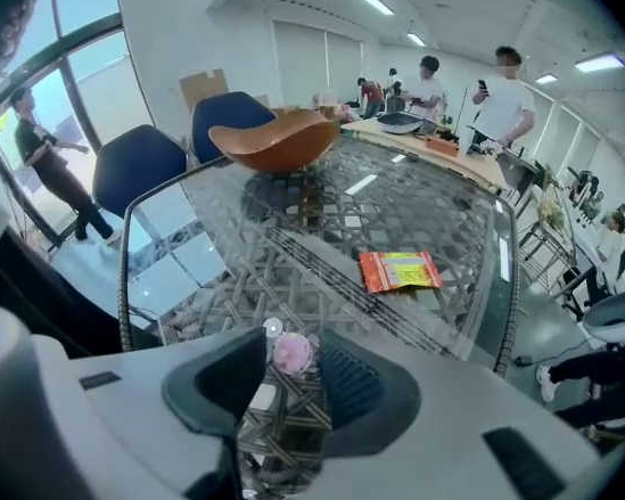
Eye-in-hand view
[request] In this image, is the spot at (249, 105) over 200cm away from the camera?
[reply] no
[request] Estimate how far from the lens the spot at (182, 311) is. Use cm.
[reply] 15.0cm
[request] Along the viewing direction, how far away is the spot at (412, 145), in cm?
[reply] 109.9cm
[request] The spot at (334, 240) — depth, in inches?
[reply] 8.5in
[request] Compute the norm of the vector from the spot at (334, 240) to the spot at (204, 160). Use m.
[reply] 0.737m
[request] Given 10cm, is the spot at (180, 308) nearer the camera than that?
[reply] no
